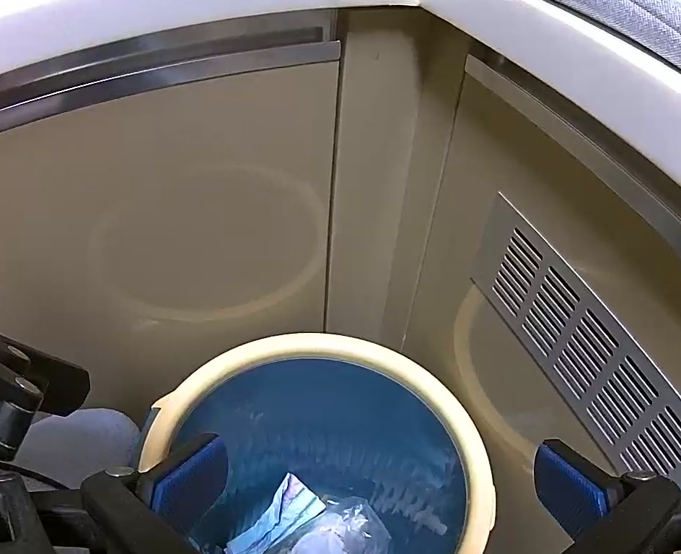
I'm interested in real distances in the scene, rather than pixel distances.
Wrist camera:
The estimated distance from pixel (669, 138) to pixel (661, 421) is 0.155 m.
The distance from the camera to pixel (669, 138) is 0.189 m.
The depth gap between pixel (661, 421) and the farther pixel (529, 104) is 0.041 m.
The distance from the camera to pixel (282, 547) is 0.577 m.
